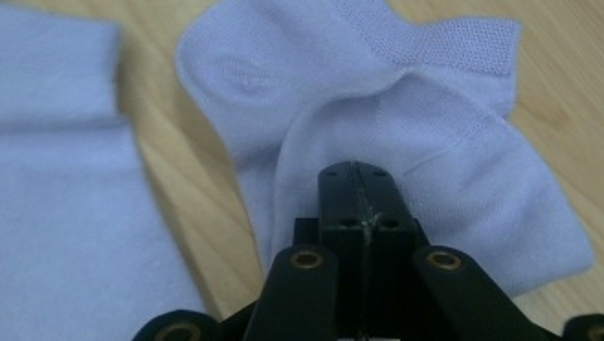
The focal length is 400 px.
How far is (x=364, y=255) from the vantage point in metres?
0.078

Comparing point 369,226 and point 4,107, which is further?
point 4,107

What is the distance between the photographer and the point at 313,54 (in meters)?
0.105

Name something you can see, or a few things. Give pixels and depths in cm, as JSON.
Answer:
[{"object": "folded sock", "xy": [401, 125], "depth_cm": 10.2}]

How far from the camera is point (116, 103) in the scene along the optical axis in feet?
0.363

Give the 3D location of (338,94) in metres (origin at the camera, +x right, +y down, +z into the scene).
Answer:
(0.009, -0.019, 0.100)

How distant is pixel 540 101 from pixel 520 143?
4.6cm

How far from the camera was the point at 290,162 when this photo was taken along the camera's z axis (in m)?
0.096

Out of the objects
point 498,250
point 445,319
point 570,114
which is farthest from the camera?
point 570,114

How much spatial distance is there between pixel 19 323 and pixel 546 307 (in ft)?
0.417

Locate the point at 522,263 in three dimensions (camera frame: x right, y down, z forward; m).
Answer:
(0.055, 0.023, 0.097)

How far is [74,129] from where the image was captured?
0.331 feet

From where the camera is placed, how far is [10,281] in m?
0.091

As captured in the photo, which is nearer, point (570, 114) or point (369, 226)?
point (369, 226)

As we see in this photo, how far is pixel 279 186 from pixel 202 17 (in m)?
0.059

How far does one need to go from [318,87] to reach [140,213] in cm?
5.5

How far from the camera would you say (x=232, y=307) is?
101mm

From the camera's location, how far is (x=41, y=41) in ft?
0.328
